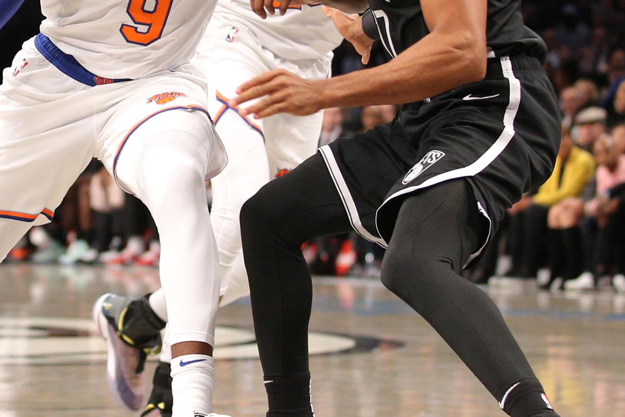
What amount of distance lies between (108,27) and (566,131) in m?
10.1

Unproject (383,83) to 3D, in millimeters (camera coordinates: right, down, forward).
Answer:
(175, -308, 3831)

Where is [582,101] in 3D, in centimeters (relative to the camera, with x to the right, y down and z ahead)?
(253, -101, 1476)

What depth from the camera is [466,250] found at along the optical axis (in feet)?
12.9

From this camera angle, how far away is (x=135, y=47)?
15.8 ft

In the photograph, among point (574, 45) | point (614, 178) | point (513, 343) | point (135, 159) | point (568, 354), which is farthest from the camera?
point (574, 45)

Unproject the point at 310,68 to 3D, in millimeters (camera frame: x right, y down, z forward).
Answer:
(-7, -575, 6391)

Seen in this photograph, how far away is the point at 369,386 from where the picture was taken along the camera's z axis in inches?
265

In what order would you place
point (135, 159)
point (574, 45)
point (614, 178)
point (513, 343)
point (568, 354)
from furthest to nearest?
point (574, 45) → point (614, 178) → point (568, 354) → point (135, 159) → point (513, 343)

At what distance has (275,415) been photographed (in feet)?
14.2

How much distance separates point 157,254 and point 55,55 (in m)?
12.2

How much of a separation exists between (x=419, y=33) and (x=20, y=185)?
54.2 inches

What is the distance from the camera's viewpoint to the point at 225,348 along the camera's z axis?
8114 millimetres

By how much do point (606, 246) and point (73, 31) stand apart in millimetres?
9645

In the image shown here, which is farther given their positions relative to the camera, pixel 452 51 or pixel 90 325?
pixel 90 325

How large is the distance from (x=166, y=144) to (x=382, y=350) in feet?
13.1

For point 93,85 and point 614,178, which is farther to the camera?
point 614,178

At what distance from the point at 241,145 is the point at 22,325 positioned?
399cm

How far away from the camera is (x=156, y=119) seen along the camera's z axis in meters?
4.56

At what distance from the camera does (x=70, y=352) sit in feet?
25.9

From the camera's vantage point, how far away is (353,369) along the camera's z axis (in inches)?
288

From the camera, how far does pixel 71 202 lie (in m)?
18.0

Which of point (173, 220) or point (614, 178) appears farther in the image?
point (614, 178)
